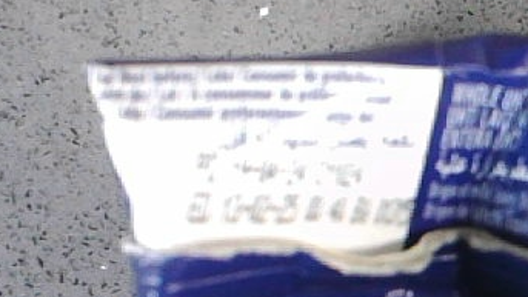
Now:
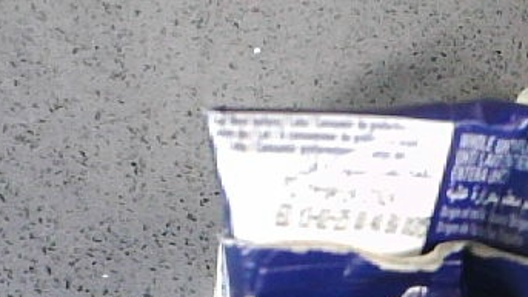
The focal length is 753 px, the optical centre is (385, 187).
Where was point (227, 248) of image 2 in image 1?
moved
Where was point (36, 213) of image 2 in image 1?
[24, 198]
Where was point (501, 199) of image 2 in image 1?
moved
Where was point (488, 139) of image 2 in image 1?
moved
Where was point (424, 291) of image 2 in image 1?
moved
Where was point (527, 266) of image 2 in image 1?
moved
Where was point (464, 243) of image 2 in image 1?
moved
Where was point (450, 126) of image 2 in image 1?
moved
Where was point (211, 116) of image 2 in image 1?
moved
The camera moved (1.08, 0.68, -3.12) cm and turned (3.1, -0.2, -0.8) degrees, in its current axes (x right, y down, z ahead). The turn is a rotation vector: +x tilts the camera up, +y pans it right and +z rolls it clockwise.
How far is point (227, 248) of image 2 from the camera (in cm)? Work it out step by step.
Same point in image 1: it moved, so can't triangulate
Estimated depth ≈ 11.7 cm
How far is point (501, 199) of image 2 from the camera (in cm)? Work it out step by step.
Same point in image 1: it moved, so can't triangulate
Estimated depth ≈ 12.3 cm
